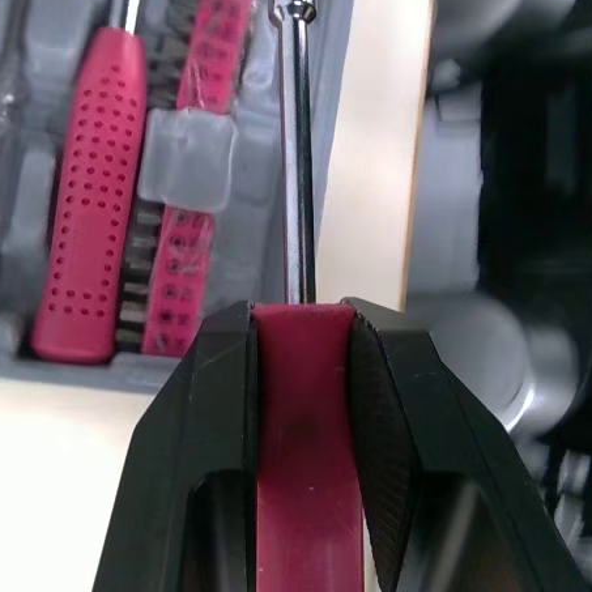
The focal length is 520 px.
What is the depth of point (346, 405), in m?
0.085
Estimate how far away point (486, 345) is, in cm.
28.4
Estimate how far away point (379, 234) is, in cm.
20.1
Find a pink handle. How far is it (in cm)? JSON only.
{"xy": [77, 310], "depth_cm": 14.9}
